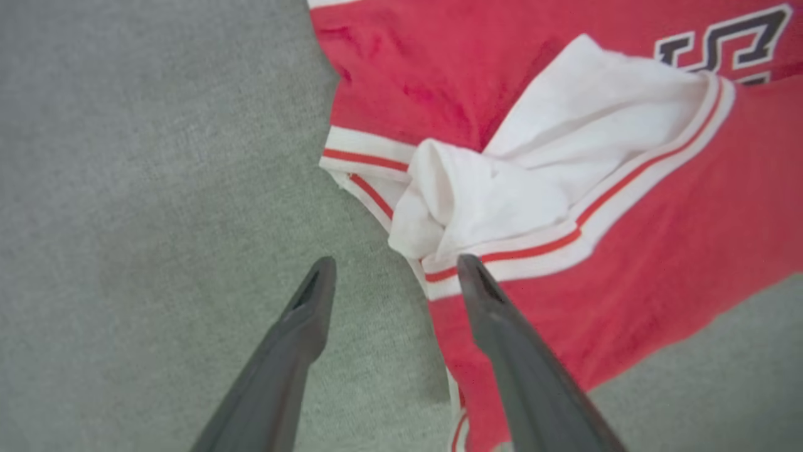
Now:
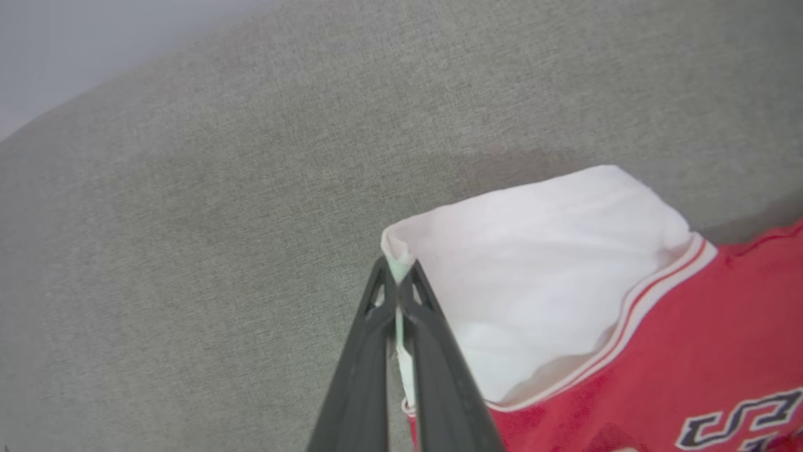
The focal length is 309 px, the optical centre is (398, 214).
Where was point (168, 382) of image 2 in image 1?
[96, 238]
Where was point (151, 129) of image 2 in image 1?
out of view
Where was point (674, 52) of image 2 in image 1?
out of view
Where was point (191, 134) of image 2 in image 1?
out of view
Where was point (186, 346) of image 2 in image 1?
[117, 192]
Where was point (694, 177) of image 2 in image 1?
out of view
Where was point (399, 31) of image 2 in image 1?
out of view
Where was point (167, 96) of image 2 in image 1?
out of view
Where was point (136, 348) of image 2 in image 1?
[60, 203]
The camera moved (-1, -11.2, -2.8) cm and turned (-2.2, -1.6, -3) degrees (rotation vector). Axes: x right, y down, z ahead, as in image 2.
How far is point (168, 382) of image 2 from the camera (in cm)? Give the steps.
Match in image 1: (96, 238)
Lens distortion: too large to triangulate
Estimated depth ≈ 19.7 cm
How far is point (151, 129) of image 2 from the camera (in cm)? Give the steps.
Match in image 1: out of view, so can't triangulate
Estimated depth ≈ 20.4 cm
